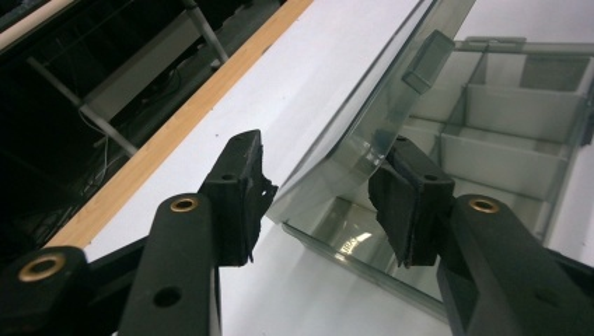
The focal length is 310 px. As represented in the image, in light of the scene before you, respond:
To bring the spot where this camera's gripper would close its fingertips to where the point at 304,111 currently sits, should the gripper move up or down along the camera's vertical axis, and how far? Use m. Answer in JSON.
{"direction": "up", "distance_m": 0.062}

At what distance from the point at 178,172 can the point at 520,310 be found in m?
0.333

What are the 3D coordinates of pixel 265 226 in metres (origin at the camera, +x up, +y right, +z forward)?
(-0.048, -0.026, 0.250)

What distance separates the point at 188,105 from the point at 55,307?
17.46 inches

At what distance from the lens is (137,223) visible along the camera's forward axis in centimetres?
30.7

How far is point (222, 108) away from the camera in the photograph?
0.383 m

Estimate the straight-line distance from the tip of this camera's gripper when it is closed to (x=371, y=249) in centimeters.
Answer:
11.6

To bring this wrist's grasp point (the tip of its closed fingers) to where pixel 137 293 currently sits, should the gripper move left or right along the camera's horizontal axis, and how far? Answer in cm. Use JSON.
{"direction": "left", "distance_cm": 3.7}

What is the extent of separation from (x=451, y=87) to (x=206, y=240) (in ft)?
0.700

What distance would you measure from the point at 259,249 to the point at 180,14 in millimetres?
1834

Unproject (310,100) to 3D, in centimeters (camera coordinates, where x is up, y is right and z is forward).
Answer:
(7.4, 1.5, 33.2)

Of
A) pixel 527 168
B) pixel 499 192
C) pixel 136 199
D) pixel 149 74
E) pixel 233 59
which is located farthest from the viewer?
pixel 149 74

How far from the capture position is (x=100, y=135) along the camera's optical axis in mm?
1800

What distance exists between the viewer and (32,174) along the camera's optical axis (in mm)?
1211

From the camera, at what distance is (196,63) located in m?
2.122

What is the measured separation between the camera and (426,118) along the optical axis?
25.5 centimetres

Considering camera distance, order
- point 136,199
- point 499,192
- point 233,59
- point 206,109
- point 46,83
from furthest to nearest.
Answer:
point 46,83, point 233,59, point 206,109, point 136,199, point 499,192

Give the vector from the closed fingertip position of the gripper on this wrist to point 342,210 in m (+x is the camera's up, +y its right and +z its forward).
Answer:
(-0.030, 0.025, 0.120)

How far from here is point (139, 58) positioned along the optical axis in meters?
1.564

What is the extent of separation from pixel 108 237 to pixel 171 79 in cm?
202.9

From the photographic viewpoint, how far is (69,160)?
166.5cm

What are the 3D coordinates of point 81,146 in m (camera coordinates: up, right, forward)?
(0.125, -1.220, 1.712)

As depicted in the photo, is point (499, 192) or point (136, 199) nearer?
point (499, 192)

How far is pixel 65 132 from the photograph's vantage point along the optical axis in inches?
63.53

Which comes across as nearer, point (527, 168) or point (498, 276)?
point (498, 276)

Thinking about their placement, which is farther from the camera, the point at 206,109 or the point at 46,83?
the point at 46,83

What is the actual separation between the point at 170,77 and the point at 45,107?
765 mm
